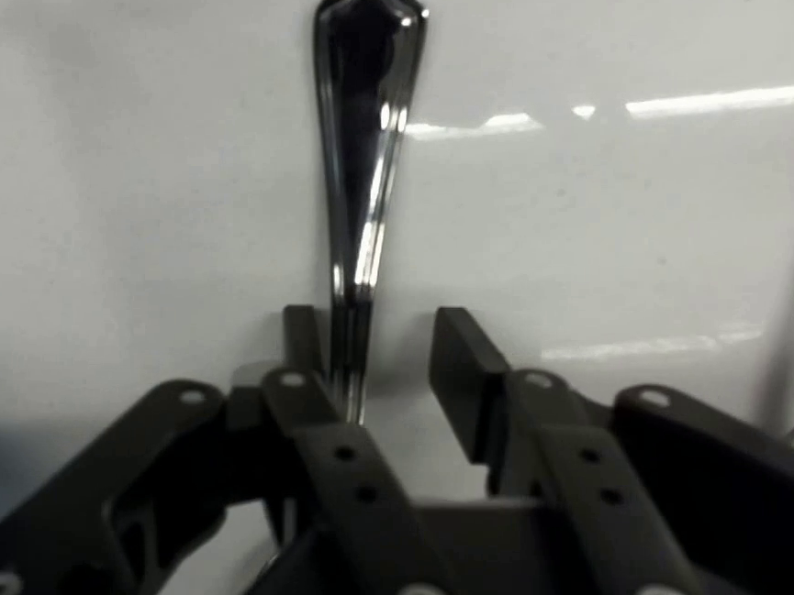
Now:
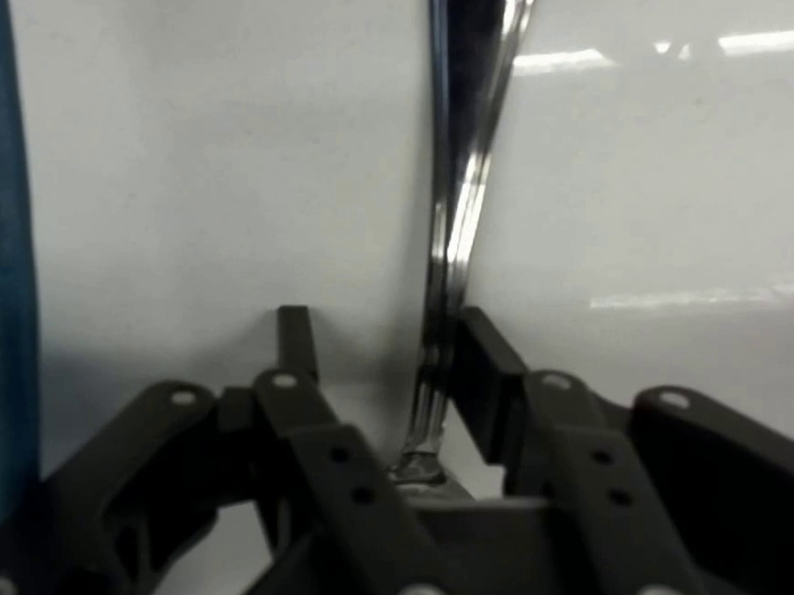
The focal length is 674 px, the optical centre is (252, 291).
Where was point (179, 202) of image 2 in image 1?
[97, 284]
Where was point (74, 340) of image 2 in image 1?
[0, 418]
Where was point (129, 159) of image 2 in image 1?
[49, 246]
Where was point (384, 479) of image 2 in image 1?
on the gripper
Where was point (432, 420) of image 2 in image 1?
hidden
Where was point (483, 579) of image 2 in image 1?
on the gripper
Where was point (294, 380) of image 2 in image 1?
on the gripper
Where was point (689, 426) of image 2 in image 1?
on the gripper
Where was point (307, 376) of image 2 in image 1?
on the gripper
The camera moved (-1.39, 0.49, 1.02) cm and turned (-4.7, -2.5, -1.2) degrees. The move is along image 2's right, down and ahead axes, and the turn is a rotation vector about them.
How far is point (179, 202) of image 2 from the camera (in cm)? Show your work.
In image 1: (97, 284)
Lens distortion: small
With the camera's turn undone = (97, 284) rotated by (4.7, 2.5, 1.2) degrees = (128, 226)
Disparity in x = 128 - 179 = -51 px
Pixels from centre = 128 - 252 = -124 px
Depth = (focal length * move right - pixels from centre * move ahead) / disparity = (674 * (-1.39) - (-124) * 1.02) / (-51) = (-936.86 - (-126.48)) / (-51) = -810.38 / (-51) = 15.9 cm
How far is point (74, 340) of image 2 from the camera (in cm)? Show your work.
In image 1: (0, 418)
Lens distortion: small
With the camera's turn undone = (0, 418) rotated by (4.7, 2.5, 1.2) degrees = (34, 355)
Disparity in x = 34 - 74 = -40 px
Pixels from centre = 34 - 252 = -218 px
Depth = (focal length * move right - pixels from centre * move ahead) / disparity = (674 * (-1.39) - (-218) * 1.02) / (-40) = (-936.86 - (-222.36)) / (-40) = -714.5 / (-40) = 17.9 cm
